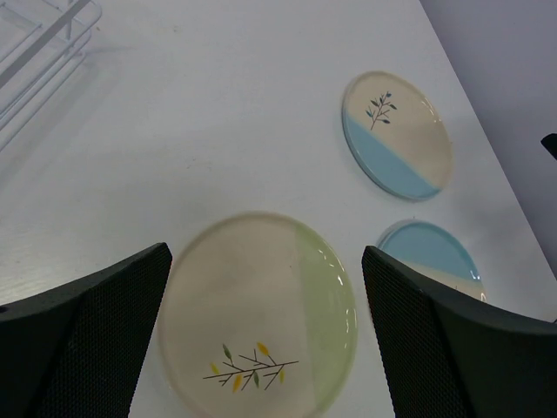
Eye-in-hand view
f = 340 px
Picture-wise, is the blue-and-cream plate @ [420, 244] up or down from the dish rack @ [45, 34]?
A. down
B. up
Answer: A.
Which side is the dish rack @ [45, 34] on compared to the blue-and-cream plate @ [420, 244] in the image, right or left?
A. right
B. left
Answer: B.
